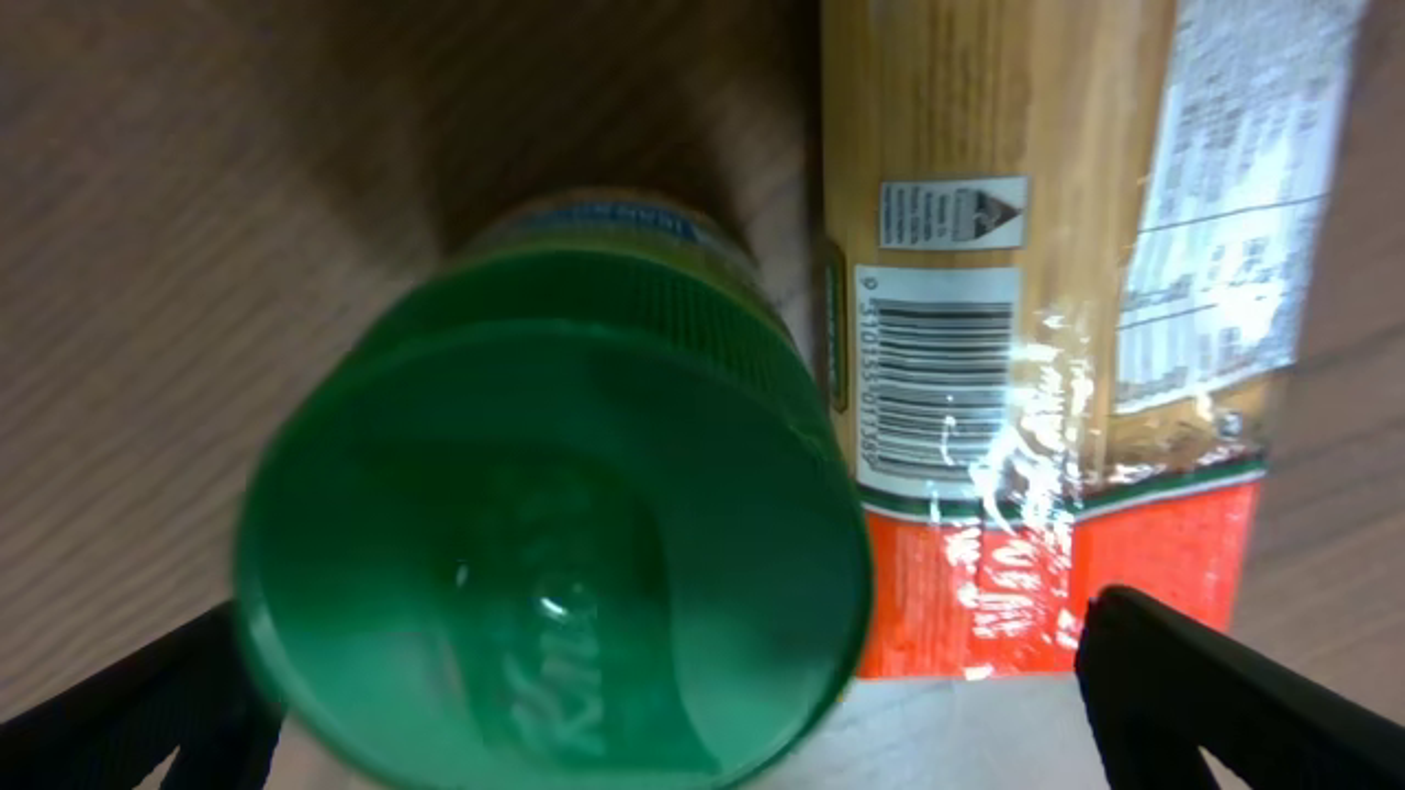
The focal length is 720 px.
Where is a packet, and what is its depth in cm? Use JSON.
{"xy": [1054, 330], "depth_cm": 11.7}
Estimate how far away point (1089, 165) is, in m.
0.106
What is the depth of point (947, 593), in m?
0.143
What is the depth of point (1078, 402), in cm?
12.2
